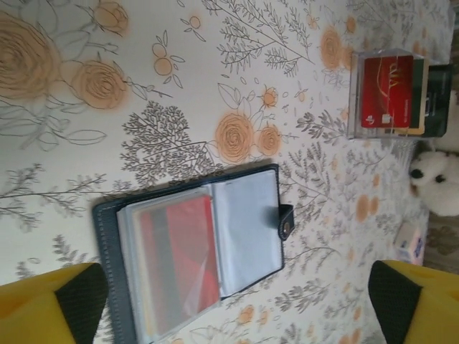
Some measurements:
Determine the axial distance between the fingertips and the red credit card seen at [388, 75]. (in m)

approx. 0.286 m

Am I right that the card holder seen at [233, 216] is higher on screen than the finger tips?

yes

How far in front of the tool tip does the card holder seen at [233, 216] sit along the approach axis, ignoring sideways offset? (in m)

approx. 0.114 m

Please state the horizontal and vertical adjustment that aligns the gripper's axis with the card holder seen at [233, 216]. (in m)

left by 0.001 m / down by 0.056 m

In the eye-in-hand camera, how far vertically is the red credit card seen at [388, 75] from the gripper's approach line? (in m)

up by 0.031 m

